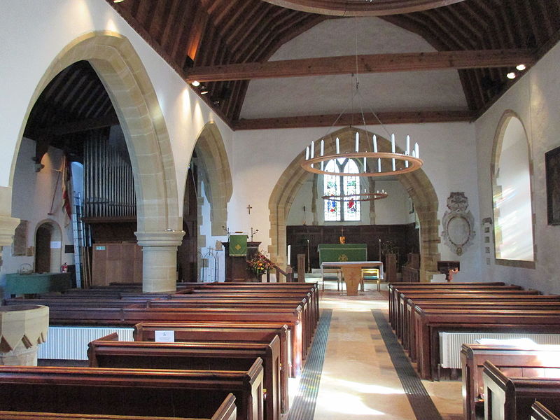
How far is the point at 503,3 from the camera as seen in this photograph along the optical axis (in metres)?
7.33

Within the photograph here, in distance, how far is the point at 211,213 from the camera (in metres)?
11.3

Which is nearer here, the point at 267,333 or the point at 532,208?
the point at 267,333

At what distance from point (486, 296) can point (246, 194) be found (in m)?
6.66

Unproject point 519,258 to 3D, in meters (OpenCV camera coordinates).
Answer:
(4.52, 0.92, 8.92)

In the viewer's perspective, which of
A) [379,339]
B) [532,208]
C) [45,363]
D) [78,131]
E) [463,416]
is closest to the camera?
[463,416]

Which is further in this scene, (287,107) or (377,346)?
(287,107)

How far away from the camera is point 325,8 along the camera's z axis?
16.7ft

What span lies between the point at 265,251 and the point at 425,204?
3911 mm

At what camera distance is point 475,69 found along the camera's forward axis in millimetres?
9367

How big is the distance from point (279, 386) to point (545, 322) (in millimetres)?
2626

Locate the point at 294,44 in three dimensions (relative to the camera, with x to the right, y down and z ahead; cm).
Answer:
(33, -375, 1070)

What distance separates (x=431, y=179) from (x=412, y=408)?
25.9 ft

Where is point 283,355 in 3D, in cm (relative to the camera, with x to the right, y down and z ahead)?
(2, 112, 363)

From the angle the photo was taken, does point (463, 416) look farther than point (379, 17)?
No

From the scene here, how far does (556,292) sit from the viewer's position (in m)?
6.59

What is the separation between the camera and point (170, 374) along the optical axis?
218cm

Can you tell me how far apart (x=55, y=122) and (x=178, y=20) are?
4286 mm

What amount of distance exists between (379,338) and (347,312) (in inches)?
89.8

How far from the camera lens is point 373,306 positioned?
361 inches

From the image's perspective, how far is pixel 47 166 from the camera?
10.4m

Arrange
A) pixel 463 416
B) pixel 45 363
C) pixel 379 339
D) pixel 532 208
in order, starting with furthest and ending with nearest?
pixel 532 208 > pixel 379 339 > pixel 45 363 > pixel 463 416

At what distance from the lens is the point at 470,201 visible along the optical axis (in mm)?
10578
